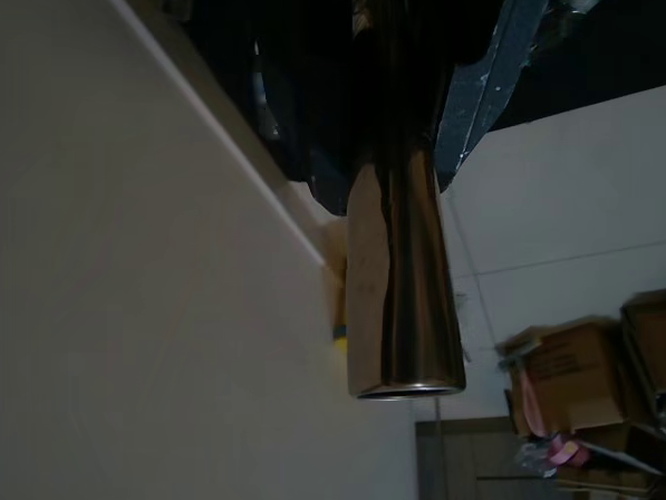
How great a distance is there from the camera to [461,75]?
6.3 cm

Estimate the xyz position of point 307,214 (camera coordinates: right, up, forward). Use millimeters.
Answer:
(-58, 79, 998)

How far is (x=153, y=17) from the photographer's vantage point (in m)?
0.648

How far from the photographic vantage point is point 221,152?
809 mm

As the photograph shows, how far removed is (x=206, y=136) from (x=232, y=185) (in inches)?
3.86

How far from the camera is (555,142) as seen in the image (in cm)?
85.3

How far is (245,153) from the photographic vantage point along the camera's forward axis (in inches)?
32.27

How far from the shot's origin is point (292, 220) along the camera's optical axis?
0.940 metres

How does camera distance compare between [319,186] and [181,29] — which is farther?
[181,29]

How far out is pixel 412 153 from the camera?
6.9 centimetres

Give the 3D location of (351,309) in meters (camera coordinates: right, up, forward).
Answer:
(0.003, -0.010, 0.070)

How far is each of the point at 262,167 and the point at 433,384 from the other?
32.78 inches

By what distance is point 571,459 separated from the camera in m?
1.390

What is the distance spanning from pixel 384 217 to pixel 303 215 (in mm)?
922

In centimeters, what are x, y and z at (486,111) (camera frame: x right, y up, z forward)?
(2.3, 2.1, 6.7)

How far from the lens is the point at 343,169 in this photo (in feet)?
0.253

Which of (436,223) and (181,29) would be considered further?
(181,29)

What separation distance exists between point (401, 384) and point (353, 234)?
25mm

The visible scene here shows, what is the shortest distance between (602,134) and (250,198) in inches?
27.22
